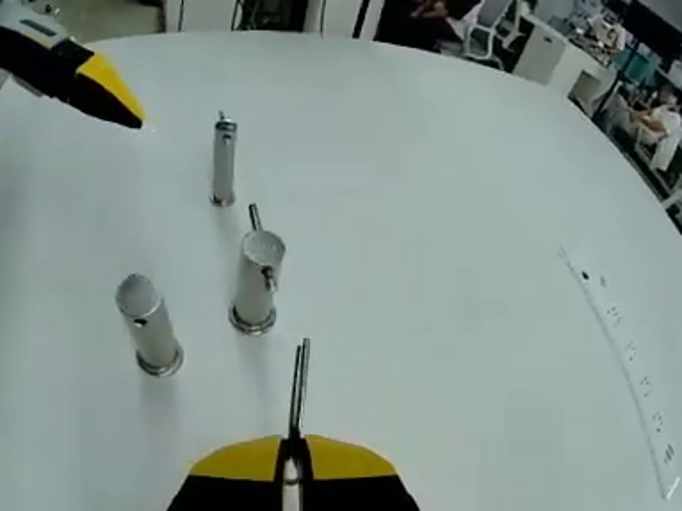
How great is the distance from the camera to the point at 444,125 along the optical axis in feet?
1.412

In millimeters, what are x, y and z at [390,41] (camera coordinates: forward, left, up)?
(1977, -343, 1258)

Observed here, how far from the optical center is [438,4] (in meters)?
1.822

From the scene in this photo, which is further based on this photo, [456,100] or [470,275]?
[456,100]

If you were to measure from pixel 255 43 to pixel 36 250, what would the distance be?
15.71 inches

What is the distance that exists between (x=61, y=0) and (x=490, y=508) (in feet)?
14.094

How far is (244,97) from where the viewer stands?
13.88 inches

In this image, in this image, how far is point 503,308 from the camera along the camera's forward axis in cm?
27.3

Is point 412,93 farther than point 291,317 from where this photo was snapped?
Yes

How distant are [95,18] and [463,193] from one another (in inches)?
123.76

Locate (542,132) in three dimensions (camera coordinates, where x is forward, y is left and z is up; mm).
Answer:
(550, -348, 205)

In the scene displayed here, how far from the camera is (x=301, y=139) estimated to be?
328 mm

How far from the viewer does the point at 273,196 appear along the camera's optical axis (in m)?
0.273

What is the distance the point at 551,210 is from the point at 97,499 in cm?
48.1

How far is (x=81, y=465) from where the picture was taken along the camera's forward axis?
0.423ft

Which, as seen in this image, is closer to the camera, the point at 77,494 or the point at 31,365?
the point at 77,494

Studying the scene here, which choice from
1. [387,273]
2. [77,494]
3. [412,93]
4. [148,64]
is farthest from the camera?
[412,93]

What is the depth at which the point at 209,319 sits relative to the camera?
20.0 cm

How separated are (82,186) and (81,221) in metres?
0.038

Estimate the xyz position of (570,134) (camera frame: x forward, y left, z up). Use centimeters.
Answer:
(62.2, -46.6, 23.8)

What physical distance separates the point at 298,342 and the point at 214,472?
0.422 ft

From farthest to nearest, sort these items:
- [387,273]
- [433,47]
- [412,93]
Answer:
[433,47]
[412,93]
[387,273]

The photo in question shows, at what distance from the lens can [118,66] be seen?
34.6 cm
